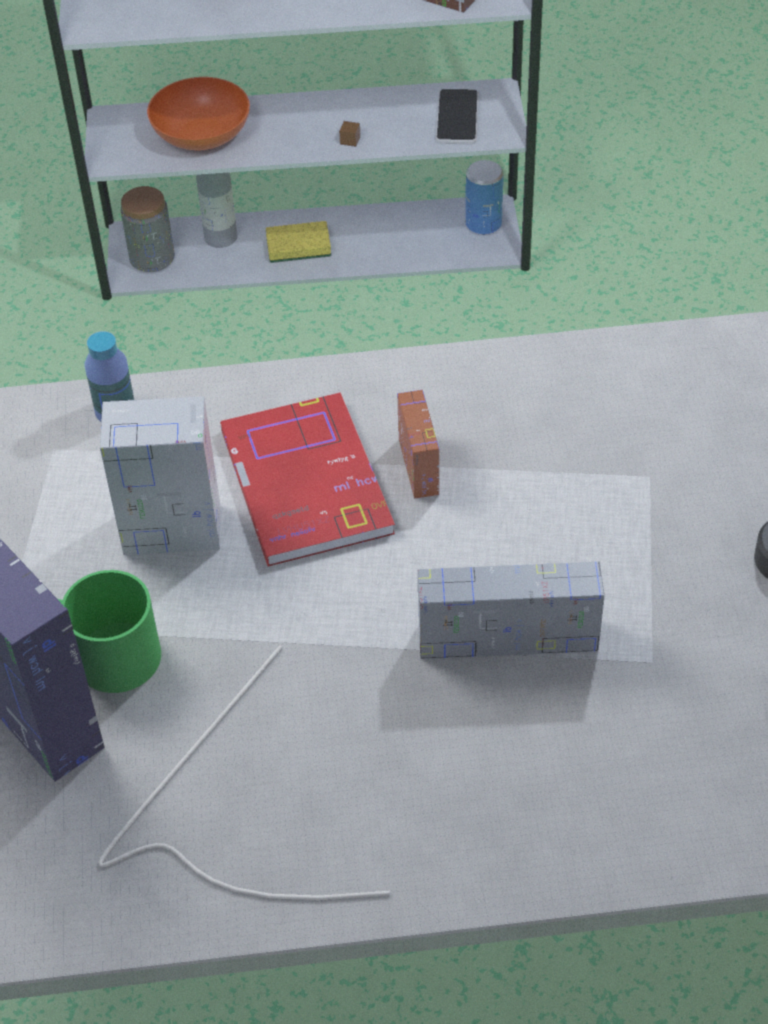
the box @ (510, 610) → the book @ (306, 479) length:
1 ft
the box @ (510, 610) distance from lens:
5 ft
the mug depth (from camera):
6 ft
